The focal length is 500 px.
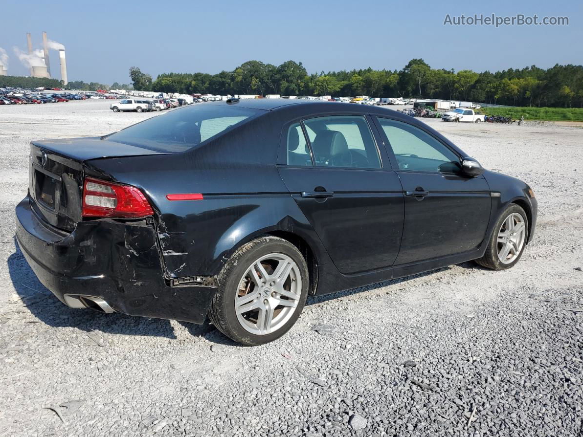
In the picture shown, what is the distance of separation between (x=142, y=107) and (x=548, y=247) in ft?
188

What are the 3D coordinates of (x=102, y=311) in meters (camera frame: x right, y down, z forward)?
(-1.13, 0.56, 3.00)

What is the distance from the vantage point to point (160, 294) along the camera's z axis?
2.96 metres

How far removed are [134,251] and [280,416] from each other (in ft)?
3.97

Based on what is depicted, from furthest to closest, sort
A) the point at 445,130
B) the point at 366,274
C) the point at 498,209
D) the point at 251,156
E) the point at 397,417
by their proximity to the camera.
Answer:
the point at 445,130 → the point at 498,209 → the point at 366,274 → the point at 251,156 → the point at 397,417

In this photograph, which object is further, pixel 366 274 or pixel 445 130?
pixel 445 130

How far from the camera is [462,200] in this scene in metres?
4.46

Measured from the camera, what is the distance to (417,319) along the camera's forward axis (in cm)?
392

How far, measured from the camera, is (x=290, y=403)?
2.78m

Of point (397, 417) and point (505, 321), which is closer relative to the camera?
point (397, 417)

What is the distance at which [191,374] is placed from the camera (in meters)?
3.02

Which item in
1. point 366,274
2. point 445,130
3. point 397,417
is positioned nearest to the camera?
point 397,417

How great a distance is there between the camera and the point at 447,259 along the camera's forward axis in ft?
14.7

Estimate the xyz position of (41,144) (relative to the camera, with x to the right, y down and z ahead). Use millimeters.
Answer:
(-1723, -508, 3461)

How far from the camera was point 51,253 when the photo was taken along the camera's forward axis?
303 cm

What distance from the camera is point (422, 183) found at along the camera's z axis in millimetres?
4136

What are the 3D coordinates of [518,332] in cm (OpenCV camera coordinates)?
(169, 85, 376)

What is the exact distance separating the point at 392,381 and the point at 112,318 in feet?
6.75

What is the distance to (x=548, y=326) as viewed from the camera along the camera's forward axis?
12.7 feet

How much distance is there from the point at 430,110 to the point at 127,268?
232ft

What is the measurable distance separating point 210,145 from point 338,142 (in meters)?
1.09

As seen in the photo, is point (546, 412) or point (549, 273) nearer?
point (546, 412)

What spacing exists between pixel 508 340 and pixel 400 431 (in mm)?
1465
